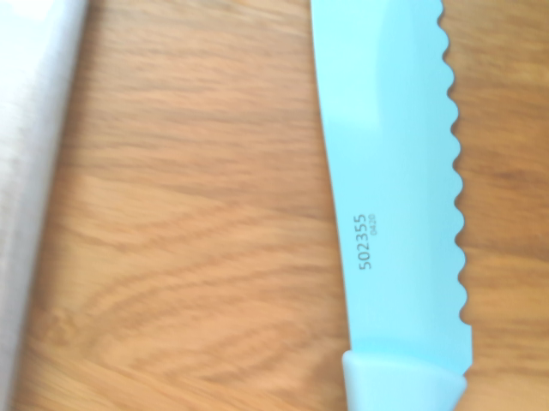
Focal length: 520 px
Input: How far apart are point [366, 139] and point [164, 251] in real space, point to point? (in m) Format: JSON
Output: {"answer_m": 0.067}
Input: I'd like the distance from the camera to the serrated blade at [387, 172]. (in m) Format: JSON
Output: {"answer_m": 0.147}
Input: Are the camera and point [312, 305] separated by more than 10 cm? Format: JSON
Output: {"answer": true}
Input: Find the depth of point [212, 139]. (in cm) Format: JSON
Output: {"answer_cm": 15.2}
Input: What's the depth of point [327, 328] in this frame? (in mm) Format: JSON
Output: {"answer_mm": 153}
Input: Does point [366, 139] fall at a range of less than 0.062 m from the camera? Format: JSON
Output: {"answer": false}
